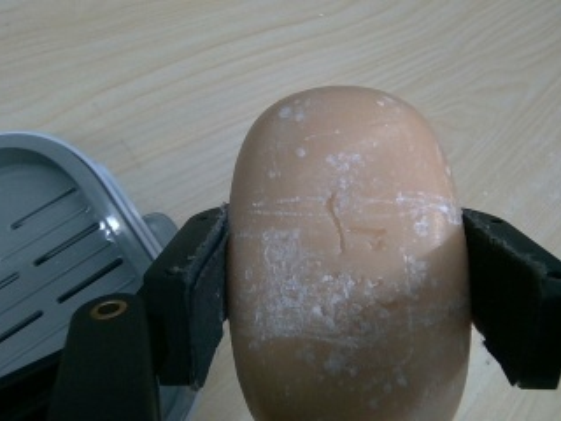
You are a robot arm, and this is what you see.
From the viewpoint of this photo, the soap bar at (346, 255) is 74 millimetres away.
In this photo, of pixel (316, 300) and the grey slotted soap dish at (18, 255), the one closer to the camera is pixel (316, 300).
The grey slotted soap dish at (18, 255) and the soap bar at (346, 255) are 159 millimetres apart.
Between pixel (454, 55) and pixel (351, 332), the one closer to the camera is pixel (351, 332).
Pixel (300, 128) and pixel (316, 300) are 37 millimetres apart.
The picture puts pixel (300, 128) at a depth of 84 millimetres.
